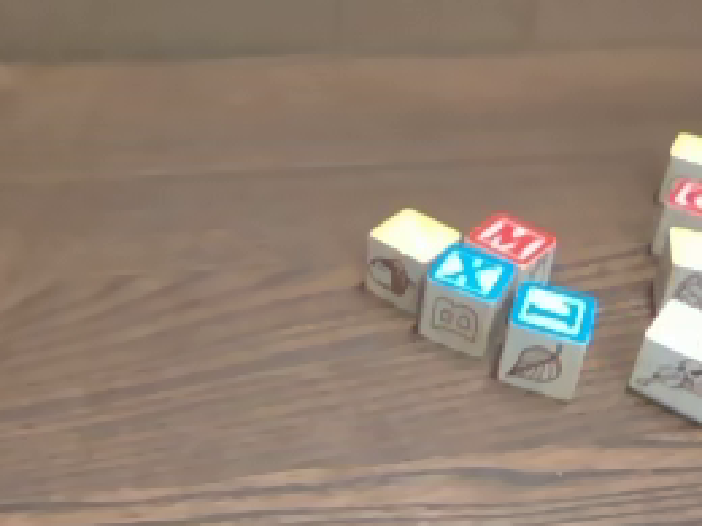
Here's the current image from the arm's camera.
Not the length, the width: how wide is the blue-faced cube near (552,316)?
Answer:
2.8 cm
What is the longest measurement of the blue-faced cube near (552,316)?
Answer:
4.0 cm
